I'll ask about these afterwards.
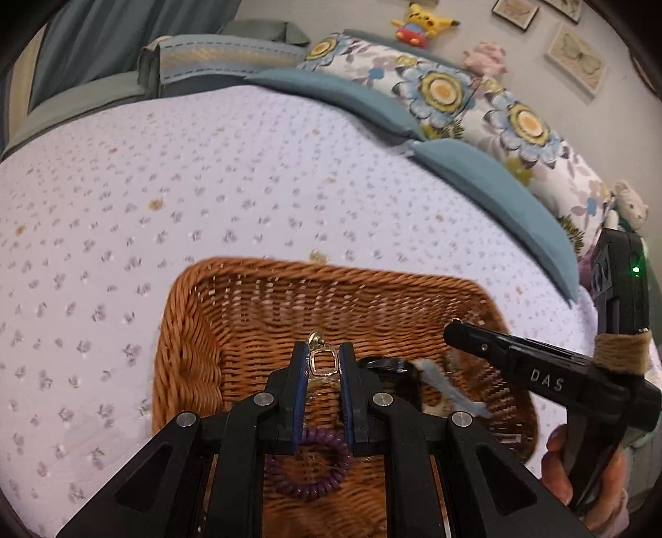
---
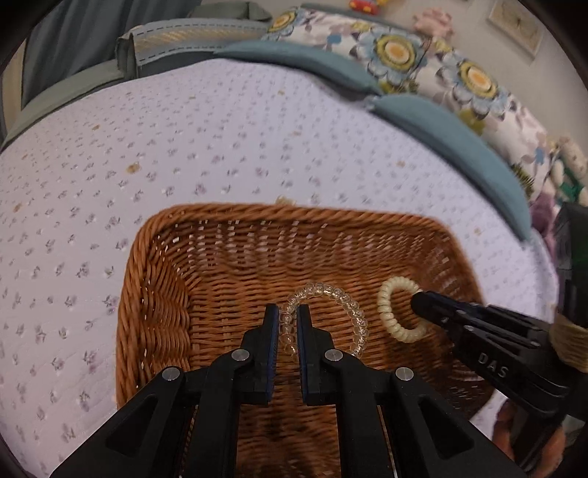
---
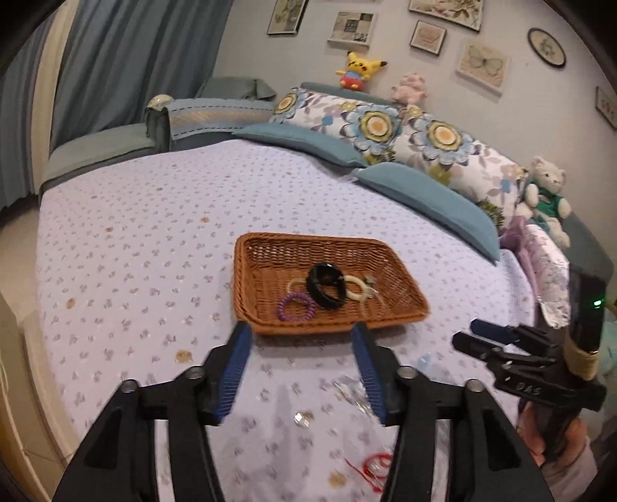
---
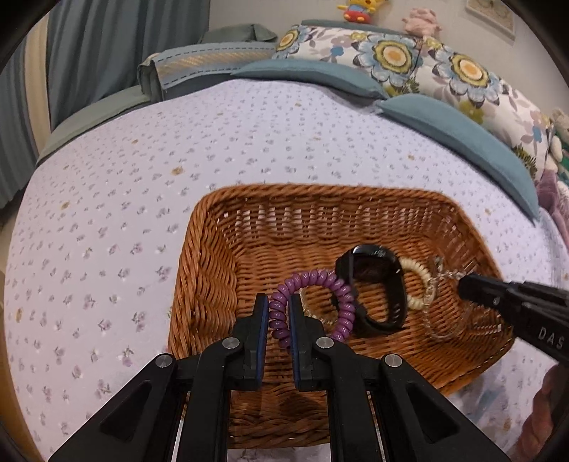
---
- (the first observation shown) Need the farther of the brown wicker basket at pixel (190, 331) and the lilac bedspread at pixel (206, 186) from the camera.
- the lilac bedspread
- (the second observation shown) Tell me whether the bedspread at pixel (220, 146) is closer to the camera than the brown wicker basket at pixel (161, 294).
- no
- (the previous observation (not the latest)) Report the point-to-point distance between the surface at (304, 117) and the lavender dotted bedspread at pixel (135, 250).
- 42 inches
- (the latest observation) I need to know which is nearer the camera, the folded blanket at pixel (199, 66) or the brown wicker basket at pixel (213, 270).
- the brown wicker basket
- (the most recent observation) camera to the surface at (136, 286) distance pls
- 7 inches
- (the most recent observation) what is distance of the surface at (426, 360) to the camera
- 5 inches
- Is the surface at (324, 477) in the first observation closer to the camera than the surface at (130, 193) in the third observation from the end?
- yes
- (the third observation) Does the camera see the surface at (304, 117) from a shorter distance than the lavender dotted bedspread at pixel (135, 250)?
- no
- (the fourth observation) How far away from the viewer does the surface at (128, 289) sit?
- 7 inches
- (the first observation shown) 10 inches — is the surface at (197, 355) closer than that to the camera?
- yes
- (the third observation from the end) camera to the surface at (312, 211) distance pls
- 7 inches
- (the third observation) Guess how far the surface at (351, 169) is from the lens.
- 37 inches
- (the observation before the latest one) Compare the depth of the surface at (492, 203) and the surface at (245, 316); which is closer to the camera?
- the surface at (245, 316)
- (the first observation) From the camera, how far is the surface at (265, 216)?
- 12 inches
